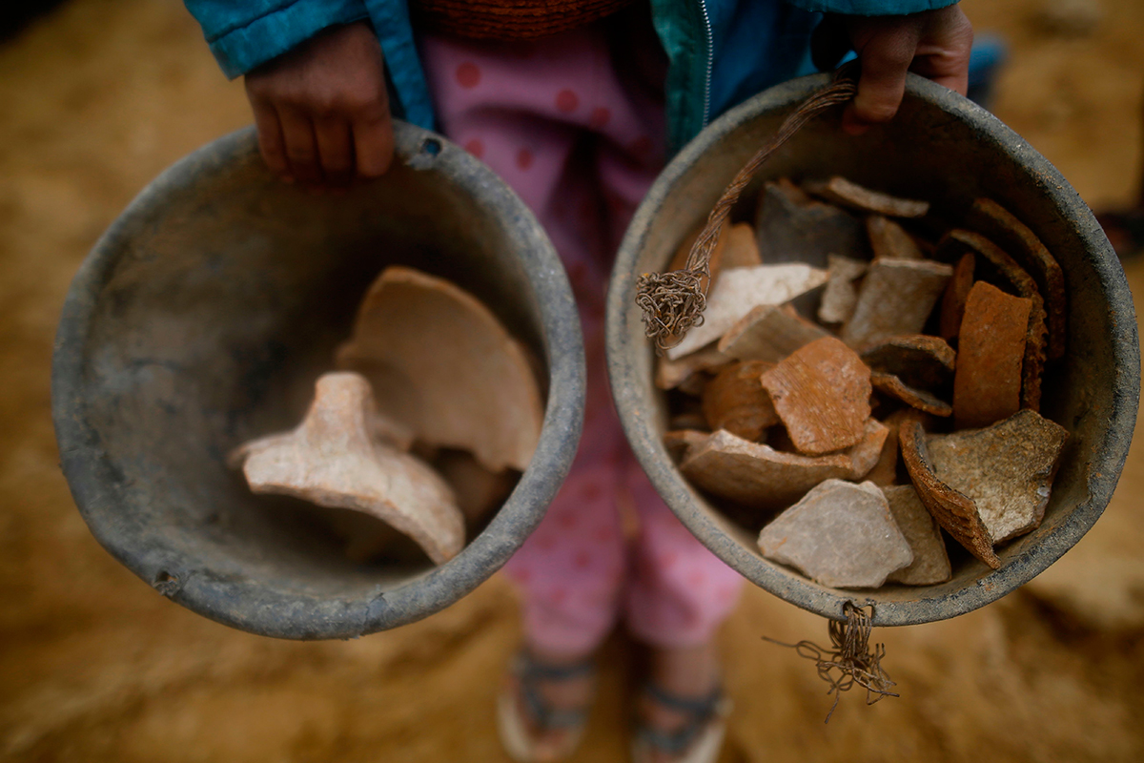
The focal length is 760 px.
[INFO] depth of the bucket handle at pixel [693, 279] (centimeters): 38.0
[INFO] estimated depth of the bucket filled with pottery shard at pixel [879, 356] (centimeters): 41.9
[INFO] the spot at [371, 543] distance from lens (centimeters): 53.3
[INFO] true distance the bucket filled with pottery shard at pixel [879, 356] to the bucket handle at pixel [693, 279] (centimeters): 12.0
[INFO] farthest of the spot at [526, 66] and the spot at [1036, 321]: spot at [526, 66]
